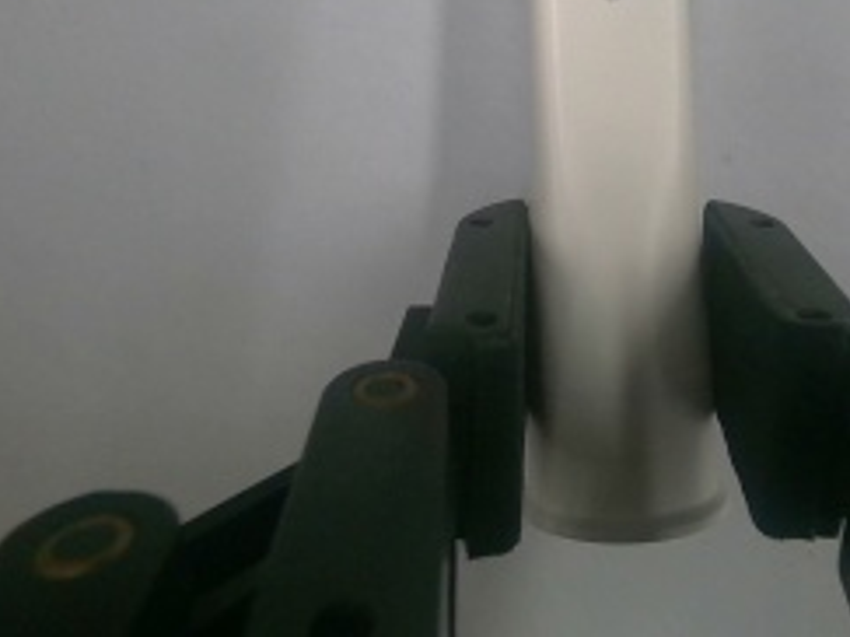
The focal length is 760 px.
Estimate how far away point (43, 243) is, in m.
0.12
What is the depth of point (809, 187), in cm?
12.5
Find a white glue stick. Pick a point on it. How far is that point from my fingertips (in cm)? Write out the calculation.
Where the fingertips would meet: pixel (594, 261), depth: about 11.2 cm
White glue stick: pixel (617, 61), depth: about 8.6 cm
Forward = object depth - fingertip depth = 8.6 - 11.2 = -2.6 cm
Right of the fingertips: about 0.0 cm
Down from the fingertips: about -2.4 cm
Straight-line distance = sqrt(forward^2 + right^2 + down^2) = sqrt((-2.6)^2 + 0.0^2 + (-2.4)^2) = 3.5 cm
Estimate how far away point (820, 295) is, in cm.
7.5
